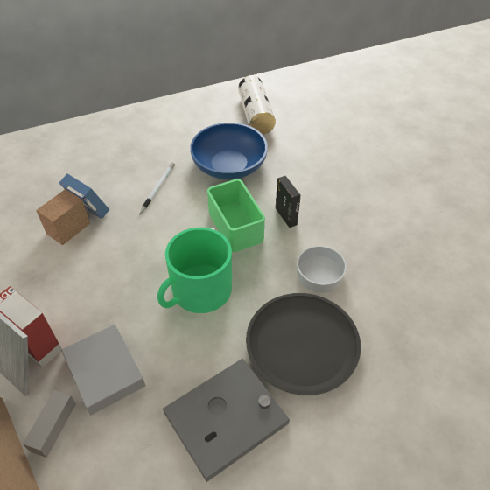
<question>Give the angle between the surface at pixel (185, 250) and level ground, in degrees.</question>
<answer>89</answer>
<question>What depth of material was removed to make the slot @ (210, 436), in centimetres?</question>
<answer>1.0</answer>
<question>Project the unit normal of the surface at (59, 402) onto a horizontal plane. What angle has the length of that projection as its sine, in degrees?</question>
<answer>0</answer>
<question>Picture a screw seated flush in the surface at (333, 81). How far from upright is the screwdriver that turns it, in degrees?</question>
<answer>0</answer>
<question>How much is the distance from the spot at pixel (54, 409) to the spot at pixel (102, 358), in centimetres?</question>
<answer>8.7</answer>
